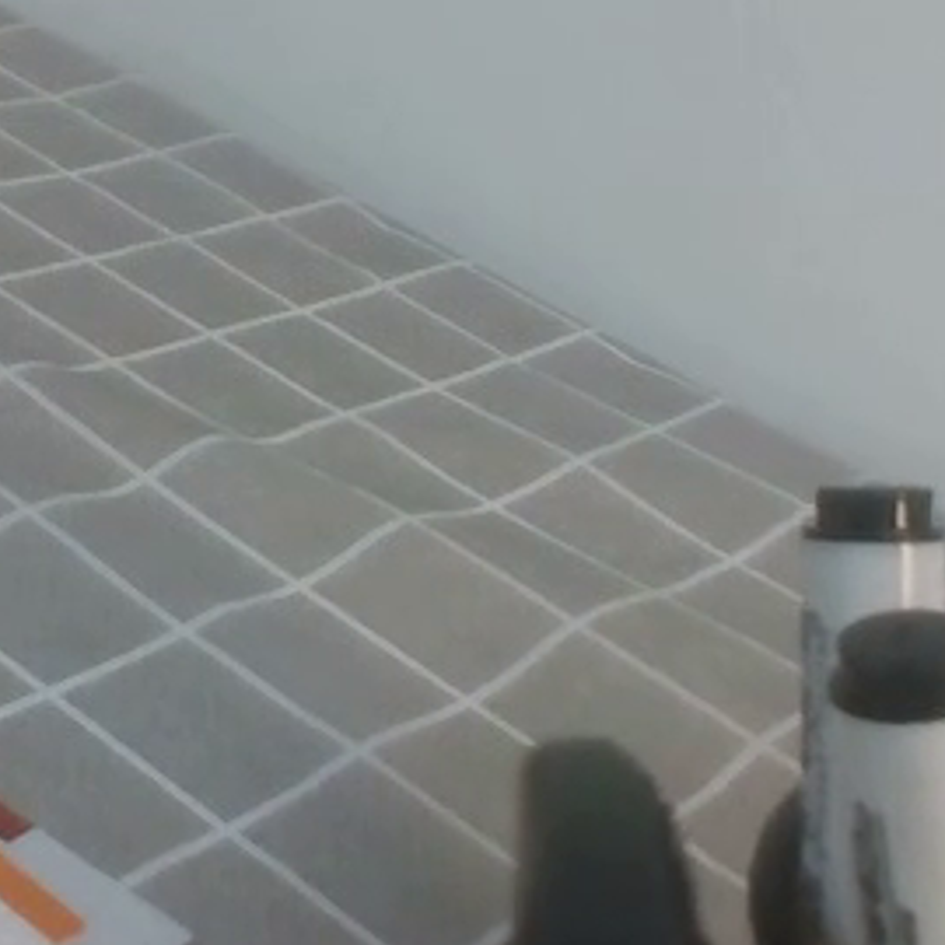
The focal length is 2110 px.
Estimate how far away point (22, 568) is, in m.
0.450
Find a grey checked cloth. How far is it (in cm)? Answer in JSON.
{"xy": [211, 509], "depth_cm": 49.1}
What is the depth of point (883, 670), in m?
0.209
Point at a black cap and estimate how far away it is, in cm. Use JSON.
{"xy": [911, 666], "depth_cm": 20.8}
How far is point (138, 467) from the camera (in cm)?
49.9
